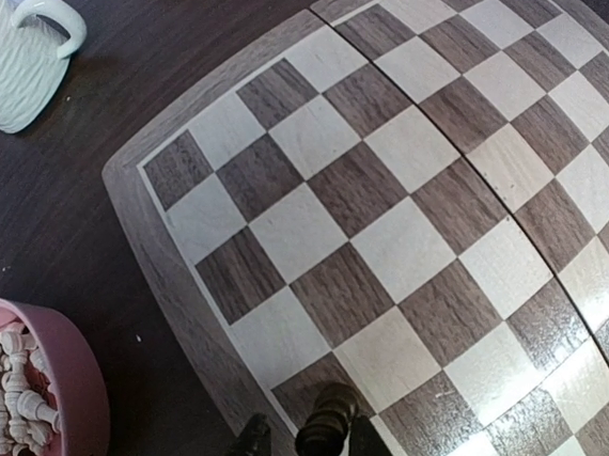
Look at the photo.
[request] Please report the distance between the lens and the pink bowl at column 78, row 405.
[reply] Roughly 5.7 inches
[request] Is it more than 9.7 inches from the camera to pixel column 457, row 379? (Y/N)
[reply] N
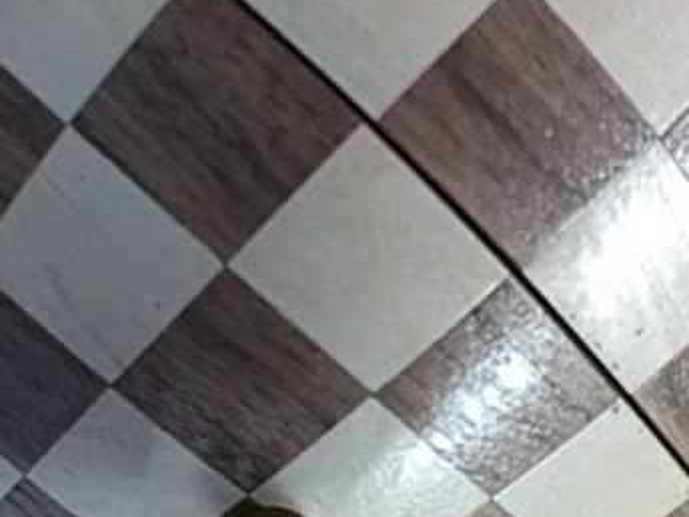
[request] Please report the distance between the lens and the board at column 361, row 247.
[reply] Roughly 3.8 inches
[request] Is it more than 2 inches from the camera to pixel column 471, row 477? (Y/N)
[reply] Y
